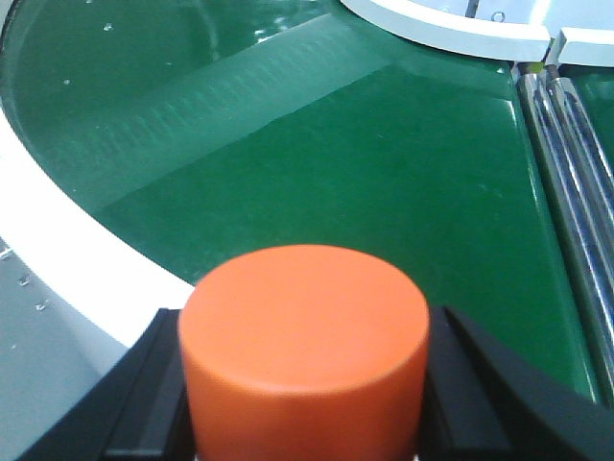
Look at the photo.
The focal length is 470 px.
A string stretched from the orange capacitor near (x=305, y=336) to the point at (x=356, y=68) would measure 59.5 cm.
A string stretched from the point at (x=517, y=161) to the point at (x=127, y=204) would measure 40.3 cm.
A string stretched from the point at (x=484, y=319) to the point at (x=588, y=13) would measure 89.0 cm.
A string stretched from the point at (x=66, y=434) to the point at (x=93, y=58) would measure 66.3 cm.
